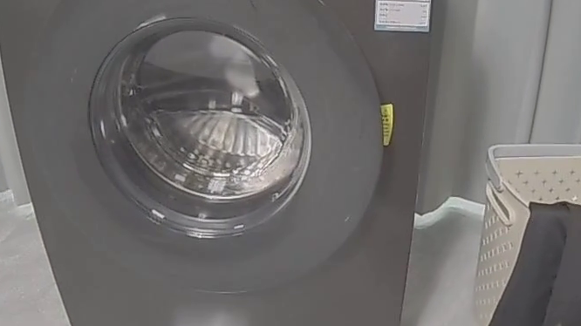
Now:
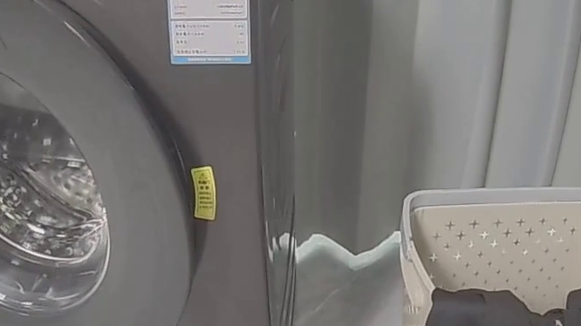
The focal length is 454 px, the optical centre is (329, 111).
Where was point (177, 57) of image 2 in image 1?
[379, 25]
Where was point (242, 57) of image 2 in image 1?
[424, 27]
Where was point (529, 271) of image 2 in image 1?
hidden
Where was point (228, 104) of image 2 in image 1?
[412, 61]
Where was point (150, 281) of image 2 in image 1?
[341, 192]
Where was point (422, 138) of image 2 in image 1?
[478, 113]
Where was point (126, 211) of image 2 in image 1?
[330, 137]
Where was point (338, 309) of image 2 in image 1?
[414, 256]
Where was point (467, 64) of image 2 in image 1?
[519, 49]
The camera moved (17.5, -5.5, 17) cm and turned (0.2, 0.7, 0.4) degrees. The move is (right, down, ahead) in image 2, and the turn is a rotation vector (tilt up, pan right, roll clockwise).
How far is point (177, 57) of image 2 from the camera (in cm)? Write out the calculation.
In image 1: (379, 25)
Lens distortion: small
Corrected for the turn = (379, 25) rotated by (-0.2, -0.7, -0.4) degrees = (373, 26)
Shift in x = 373 − 177 = 196 px
Pixels from centre = 373 − 329 = 44 px
Depth = (focal length × move right − pixels from centre × move ahead) / shift = (454 × 17.5 − 44 × 17) / 196 = (7945 − 748) / 196 = 7197 / 196 = 36.7 cm
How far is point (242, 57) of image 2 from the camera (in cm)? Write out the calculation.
In image 1: (424, 27)
Lens distortion: small
Corrected for the turn = (424, 27) rotated by (-0.2, -0.7, -0.4) degrees = (418, 28)
Shift in x = 418 − 242 = 176 px
Pixels from centre = 418 − 329 = 89 px
Depth = (focal length × move right − pixels from centre × move ahead) / shift = (454 × 17.5 − 89 × 17) / 176 = (7945 − 1513) / 176 = 6432 / 176 = 36.5 cm
